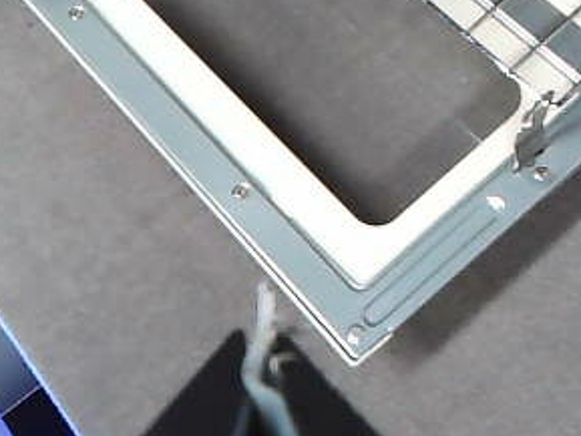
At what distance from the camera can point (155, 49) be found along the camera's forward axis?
39.8 cm

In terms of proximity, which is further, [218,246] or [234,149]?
[218,246]

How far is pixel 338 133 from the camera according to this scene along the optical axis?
42.0 centimetres

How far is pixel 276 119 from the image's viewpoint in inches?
16.77

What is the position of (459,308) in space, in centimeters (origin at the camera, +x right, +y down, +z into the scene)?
(7.2, 3.8, 38.9)

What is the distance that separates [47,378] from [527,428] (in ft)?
0.674

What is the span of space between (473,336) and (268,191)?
0.105 meters

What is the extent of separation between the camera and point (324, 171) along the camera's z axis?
416 millimetres

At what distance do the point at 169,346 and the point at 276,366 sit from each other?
29.1cm

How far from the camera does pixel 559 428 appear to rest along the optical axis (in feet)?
1.213

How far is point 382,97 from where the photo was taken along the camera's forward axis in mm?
423

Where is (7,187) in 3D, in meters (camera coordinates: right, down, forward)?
(-0.137, -0.015, 0.432)

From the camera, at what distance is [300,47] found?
0.437 m

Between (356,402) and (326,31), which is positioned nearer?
(356,402)

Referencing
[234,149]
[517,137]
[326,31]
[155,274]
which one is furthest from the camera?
[326,31]

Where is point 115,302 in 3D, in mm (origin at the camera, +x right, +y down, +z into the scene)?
(-79, 38, 409)

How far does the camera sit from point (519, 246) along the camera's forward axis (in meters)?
0.394

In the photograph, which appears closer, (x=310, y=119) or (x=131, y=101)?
(x=131, y=101)

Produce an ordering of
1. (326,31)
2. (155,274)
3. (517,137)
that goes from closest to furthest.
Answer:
(517,137), (155,274), (326,31)

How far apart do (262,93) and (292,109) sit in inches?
0.68

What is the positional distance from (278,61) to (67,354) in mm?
169

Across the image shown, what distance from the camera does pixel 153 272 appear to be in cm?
41.1

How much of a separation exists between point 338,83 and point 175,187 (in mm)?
92
